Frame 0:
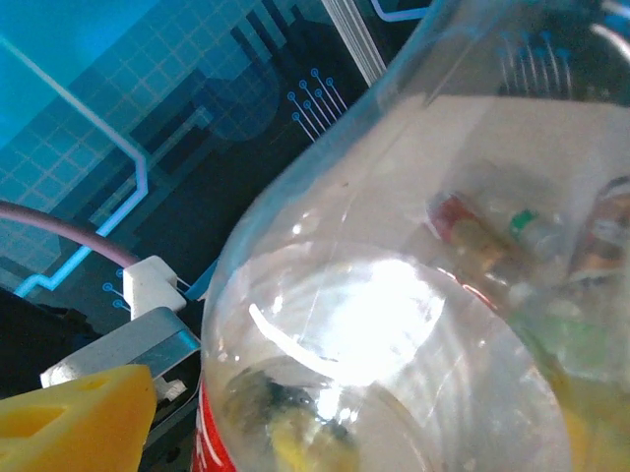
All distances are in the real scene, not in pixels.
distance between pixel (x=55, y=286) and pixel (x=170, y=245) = 21.4 centimetres.
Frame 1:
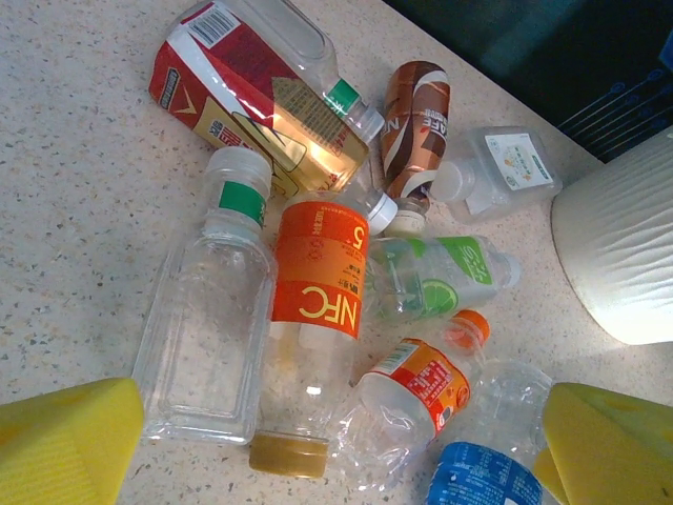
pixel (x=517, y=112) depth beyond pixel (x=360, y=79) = 16.4 centimetres.
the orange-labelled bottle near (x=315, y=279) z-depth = 22.6 centimetres.
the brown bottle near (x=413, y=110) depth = 34.5 centimetres.
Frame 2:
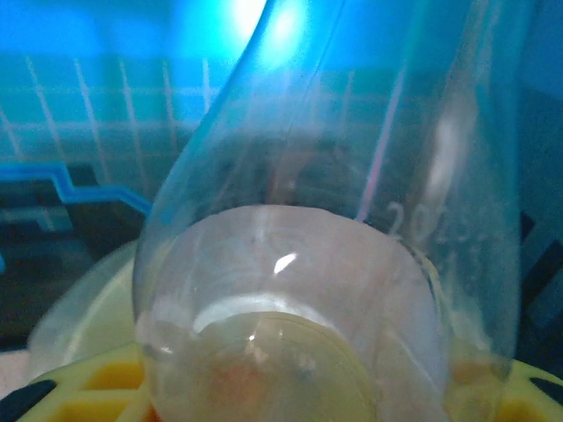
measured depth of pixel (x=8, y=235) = 39.2 centimetres.
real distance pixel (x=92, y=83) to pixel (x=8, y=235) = 21.6 centimetres.
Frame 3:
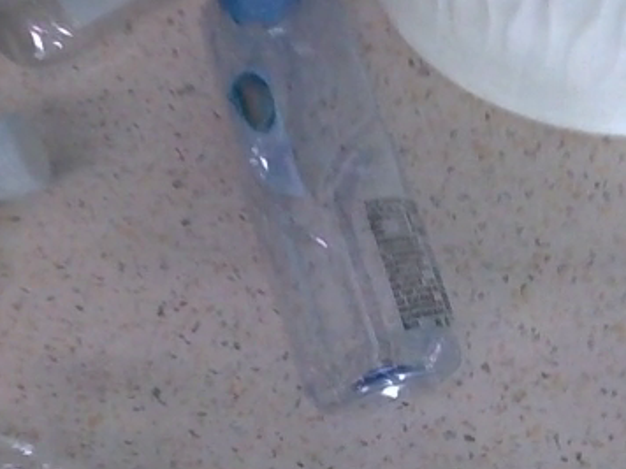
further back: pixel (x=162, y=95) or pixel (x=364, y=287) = Pixel (x=162, y=95).
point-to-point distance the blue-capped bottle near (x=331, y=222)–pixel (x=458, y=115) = 6.6 centimetres.
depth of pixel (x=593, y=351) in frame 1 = 45.2 centimetres.
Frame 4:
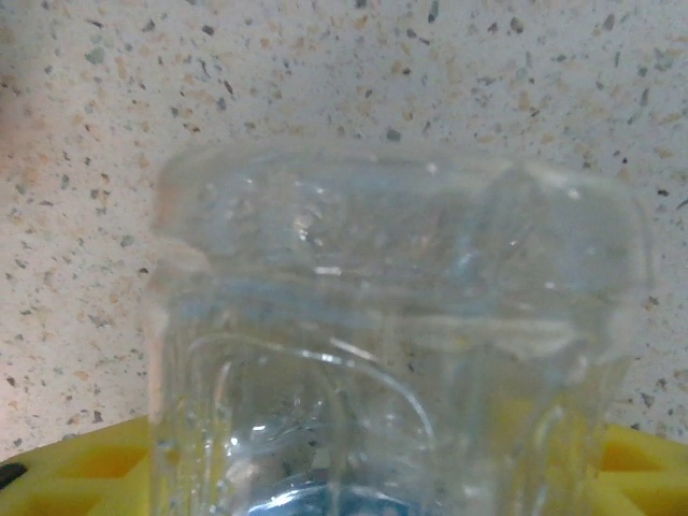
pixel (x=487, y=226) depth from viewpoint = 10.0 centimetres.
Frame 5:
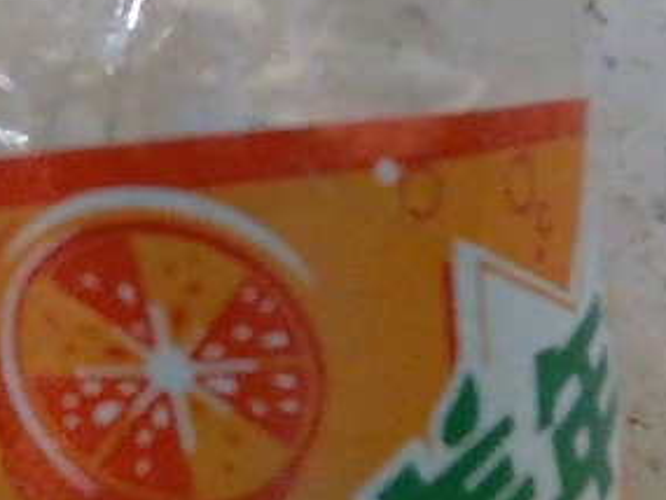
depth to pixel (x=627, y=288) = 9.5 centimetres.
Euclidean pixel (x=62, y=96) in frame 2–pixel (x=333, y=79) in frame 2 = 26.3 centimetres.
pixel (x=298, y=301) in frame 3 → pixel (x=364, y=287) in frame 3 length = 2.6 centimetres.
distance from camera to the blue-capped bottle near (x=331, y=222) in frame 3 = 26.7 centimetres.
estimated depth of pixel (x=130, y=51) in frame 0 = 63.5 centimetres.
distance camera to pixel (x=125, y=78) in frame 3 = 30.4 centimetres.
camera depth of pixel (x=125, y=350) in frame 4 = 10.4 centimetres.
